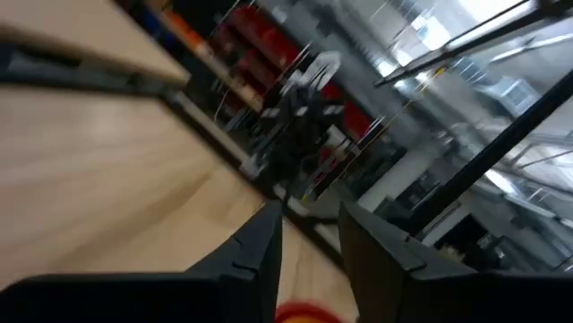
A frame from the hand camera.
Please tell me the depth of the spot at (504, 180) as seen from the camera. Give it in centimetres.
464.7 cm
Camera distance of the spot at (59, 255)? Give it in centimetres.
27.7 cm
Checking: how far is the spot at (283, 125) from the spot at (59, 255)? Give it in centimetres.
46.8 cm
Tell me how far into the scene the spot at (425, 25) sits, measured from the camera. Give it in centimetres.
338.0 cm
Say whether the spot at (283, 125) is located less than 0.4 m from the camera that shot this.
no
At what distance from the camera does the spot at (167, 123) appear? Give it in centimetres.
70.7 cm
